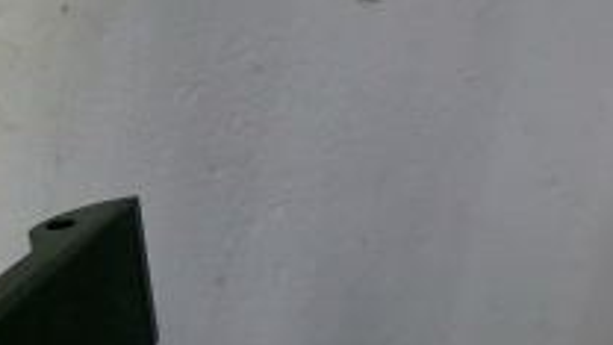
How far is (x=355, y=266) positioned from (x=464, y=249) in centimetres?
3.9

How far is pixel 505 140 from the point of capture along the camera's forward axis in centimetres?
21.6

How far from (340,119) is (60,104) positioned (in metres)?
0.095

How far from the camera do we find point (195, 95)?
0.745 ft

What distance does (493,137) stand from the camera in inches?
8.53

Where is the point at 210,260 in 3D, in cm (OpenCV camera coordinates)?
(-3.3, 3.1, 23.1)

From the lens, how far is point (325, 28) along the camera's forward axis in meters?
0.220

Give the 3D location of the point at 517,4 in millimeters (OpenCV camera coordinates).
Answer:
(72, -57, 212)

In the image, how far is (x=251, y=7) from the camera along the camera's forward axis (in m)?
0.222

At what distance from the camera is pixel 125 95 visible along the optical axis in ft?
0.754

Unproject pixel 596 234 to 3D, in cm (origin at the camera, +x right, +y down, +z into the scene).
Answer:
(10.3, 2.2, 21.5)

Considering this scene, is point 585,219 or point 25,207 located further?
point 25,207

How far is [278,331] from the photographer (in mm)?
231

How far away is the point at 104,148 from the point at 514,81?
143mm

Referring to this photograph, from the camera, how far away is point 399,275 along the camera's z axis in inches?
8.82

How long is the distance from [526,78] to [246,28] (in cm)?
9.7

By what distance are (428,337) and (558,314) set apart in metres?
0.048

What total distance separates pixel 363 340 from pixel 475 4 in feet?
0.406

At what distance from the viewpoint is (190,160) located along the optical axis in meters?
0.229
